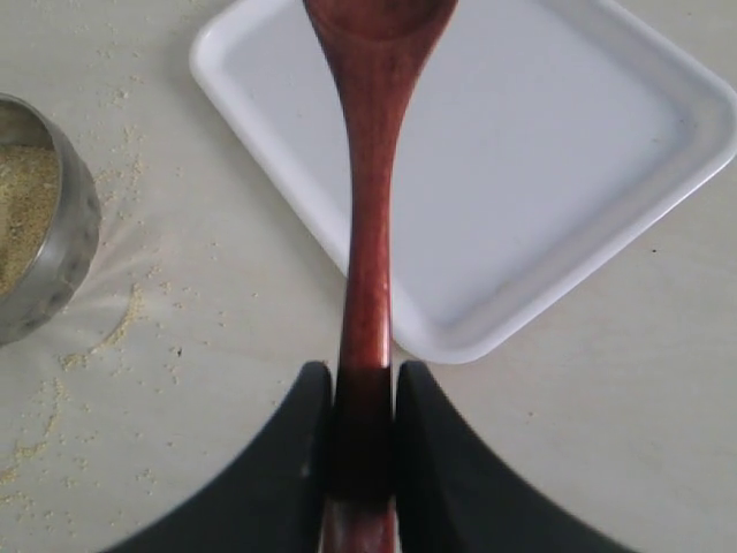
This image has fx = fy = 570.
Question: What depth would a depth sensor at the camera report for the spot at pixel (608, 85), in millimeters?
Answer: Depth: 298 mm.

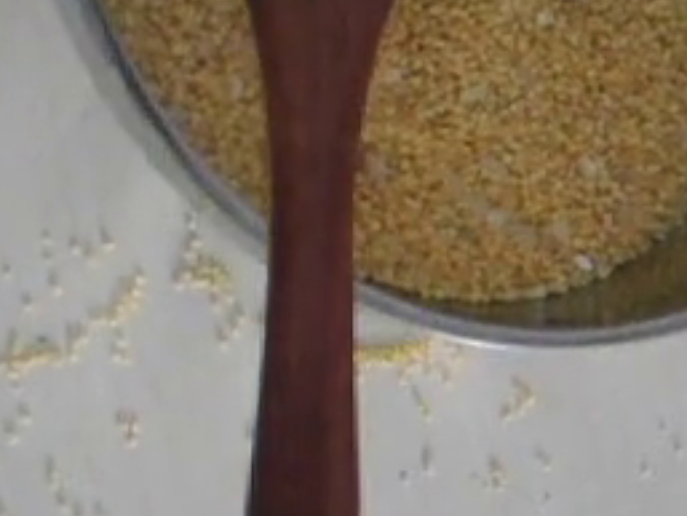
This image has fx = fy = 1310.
Question: What depth would a depth sensor at the camera report for the spot at pixel (110, 343), in millimeters?
Answer: Depth: 218 mm.

